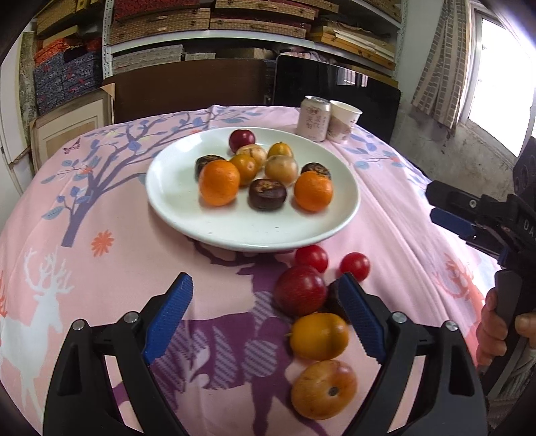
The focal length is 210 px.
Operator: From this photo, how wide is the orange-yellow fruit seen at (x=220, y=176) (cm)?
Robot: 4.0
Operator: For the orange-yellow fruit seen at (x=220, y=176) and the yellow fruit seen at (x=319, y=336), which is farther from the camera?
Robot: orange-yellow fruit
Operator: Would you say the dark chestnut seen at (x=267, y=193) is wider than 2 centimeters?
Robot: yes
